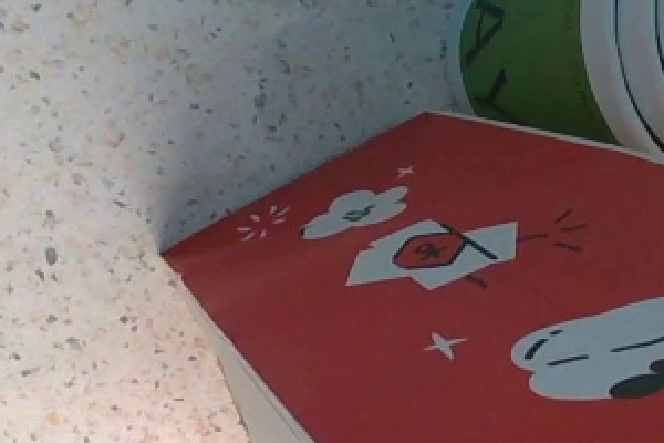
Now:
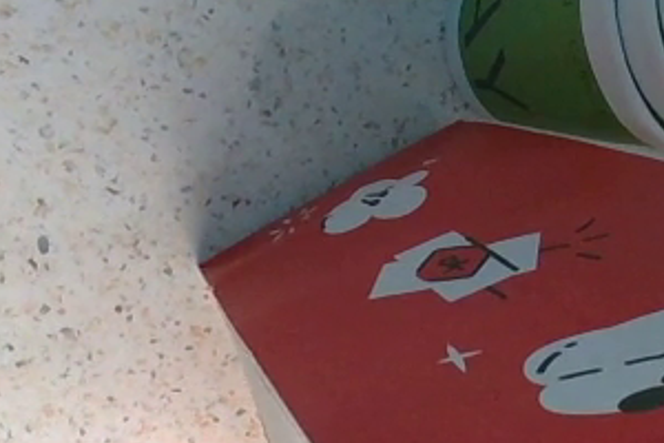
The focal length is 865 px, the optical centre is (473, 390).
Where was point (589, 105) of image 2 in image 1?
[587, 123]
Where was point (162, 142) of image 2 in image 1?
[169, 156]
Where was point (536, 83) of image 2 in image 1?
[536, 102]
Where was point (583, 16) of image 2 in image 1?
[583, 39]
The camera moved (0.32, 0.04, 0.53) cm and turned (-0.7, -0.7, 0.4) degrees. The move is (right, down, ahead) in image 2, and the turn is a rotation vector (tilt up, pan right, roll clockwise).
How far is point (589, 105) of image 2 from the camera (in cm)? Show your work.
Same point in image 1: (587, 123)
Lens distortion: small
Without the rotation = (587, 123) rotated by (0.7, 0.7, -0.4) degrees = (596, 110)
Disparity in x = 596 - 589 = 7 px, too small to triangulate
Depth by eye: about 25.8 cm
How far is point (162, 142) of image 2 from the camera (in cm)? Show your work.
Same point in image 1: (169, 156)
Lens distortion: small
Without the rotation = (169, 156) rotated by (0.7, 0.7, -0.4) degrees = (178, 148)
Disparity in x = 178 - 162 = 16 px
Pixels from centre = 178 - 473 = -295 px
Depth = (focal length * move right - pixels from centre * move ahead) / disparity = (865 * 0.32 - (-295) * 0.53) / 16 = (276.8 - (-156.35)) / 16 = 433.15 / 16 = 27.1 cm
